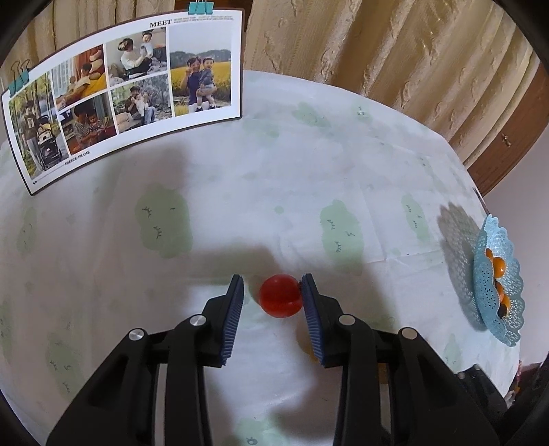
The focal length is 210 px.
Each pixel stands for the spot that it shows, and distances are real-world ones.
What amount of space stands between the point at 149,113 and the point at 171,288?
6.95 inches

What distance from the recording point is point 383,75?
1.531 feet

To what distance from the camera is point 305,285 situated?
11.4 centimetres

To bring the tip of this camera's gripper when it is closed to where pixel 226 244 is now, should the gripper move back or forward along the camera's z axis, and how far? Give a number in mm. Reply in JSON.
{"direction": "forward", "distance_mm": 25}

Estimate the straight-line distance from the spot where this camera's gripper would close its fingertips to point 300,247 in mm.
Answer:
46

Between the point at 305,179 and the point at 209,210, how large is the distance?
97 mm

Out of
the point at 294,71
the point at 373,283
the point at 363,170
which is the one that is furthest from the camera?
the point at 294,71

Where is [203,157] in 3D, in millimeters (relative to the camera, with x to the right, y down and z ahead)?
(-67, -67, 191)

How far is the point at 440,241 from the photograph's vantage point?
211mm

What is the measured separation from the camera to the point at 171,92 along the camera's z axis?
0.552 feet

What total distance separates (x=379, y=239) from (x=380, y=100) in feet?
1.957

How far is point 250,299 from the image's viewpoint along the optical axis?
13.9 cm

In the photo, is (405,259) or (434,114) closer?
(405,259)

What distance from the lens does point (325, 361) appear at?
6.5 centimetres

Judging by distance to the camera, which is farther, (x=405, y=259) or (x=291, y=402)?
(x=405, y=259)

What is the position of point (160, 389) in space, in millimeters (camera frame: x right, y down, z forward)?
(-74, 108, 93)

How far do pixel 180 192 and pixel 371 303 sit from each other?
187mm

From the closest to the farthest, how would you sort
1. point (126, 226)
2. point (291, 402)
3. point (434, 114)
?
point (291, 402)
point (126, 226)
point (434, 114)

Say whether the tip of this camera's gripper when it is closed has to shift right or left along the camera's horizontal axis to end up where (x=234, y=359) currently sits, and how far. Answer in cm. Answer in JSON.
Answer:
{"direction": "left", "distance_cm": 2.5}

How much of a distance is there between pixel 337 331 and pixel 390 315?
0.116 meters

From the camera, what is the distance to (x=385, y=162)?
0.839 ft

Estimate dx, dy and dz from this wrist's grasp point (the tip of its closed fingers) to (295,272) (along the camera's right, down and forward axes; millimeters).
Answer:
(18, 0, 25)

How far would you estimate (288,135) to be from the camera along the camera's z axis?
234 mm

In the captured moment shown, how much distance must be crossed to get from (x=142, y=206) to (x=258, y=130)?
0.152m

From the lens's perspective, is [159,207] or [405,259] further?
[405,259]

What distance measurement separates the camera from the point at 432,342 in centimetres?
14.3

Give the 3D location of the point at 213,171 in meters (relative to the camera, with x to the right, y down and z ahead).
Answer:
(-0.055, -0.052, 0.186)
